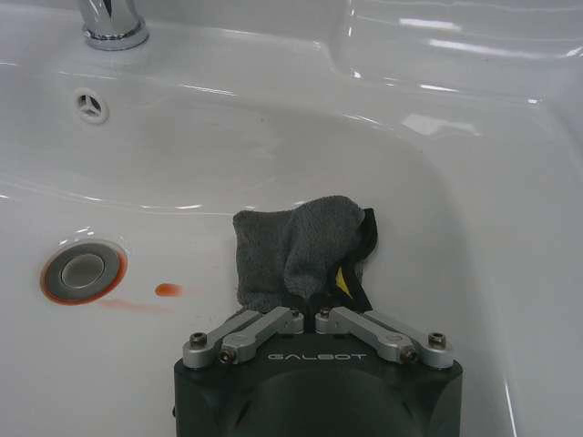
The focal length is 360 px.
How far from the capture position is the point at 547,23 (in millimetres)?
258

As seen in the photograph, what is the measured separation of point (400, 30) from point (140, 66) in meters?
0.204

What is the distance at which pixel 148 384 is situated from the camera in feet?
0.810

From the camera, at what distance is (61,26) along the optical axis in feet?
0.990

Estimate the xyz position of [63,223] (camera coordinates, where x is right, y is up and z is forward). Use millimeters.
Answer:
(-200, -2, 315)

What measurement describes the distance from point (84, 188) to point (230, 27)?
19.5 centimetres

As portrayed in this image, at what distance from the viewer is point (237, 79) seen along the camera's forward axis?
0.268 meters

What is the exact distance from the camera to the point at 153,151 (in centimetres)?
29.0

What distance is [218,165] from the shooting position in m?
0.289

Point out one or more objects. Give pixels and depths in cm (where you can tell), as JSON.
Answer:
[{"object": "dark grey towel", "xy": [297, 250]}, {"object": "drain", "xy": [81, 270], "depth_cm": 29.7}, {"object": "polished chrome metal tap", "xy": [111, 19], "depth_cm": 27.1}, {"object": "glossy white ceramic washbasin", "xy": [473, 137]}]

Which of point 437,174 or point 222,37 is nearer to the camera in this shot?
point 437,174

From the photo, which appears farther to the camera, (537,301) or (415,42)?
(415,42)

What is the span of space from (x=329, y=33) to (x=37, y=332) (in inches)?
13.11

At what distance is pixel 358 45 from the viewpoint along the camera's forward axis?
27.9 cm

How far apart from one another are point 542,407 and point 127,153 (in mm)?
313

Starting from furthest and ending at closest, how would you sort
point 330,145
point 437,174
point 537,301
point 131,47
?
point 131,47
point 330,145
point 437,174
point 537,301

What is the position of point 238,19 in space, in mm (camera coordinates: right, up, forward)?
(-41, 174, 302)

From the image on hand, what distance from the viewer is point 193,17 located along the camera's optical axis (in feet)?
1.004
